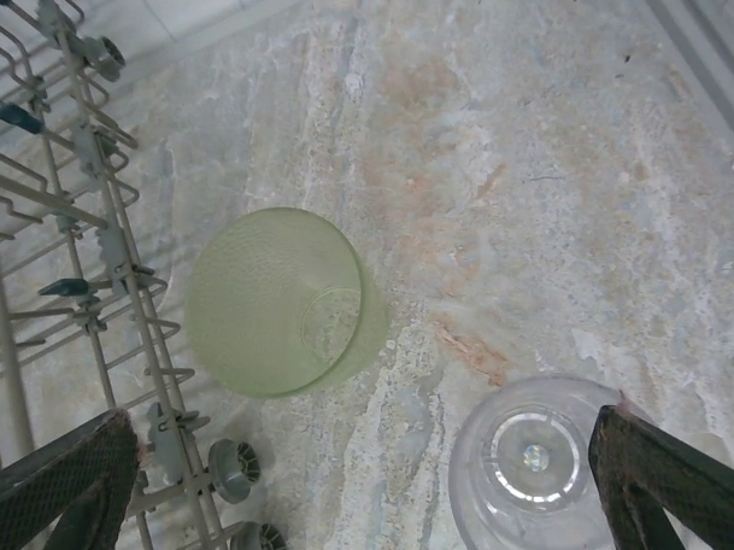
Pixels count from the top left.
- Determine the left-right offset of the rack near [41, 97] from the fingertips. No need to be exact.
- 25 cm left
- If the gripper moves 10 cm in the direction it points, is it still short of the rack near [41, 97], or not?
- yes
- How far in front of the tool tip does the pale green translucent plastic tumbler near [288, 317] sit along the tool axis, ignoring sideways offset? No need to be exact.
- roughly 19 cm
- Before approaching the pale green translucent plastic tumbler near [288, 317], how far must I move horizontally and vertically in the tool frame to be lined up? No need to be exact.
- 5 cm left, 9 cm down
